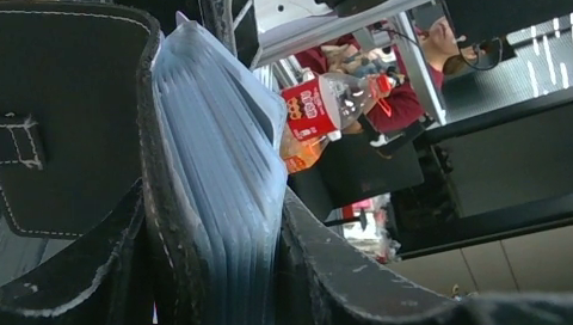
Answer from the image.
Pixel (474, 94) — depth?
15.9 feet
Which is at a greater distance from the camera, pixel (56, 44) or pixel (522, 283)?
pixel (522, 283)
I want to know how far pixel (220, 37) is from the camera.
0.6 feet
Tell me the distance between the camera and pixel (332, 195).
10.0 feet
Please tell me the depth of pixel (554, 267) as seen from the camera.
14.6 feet
What's the z-distance of pixel (186, 265) from the camera?
0.3 feet
